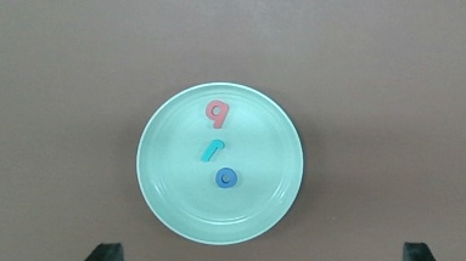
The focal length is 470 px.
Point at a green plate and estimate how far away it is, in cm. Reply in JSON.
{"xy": [219, 154], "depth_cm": 58.5}
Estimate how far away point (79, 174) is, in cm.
58.0
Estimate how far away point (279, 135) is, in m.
0.582
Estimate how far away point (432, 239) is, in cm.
61.1
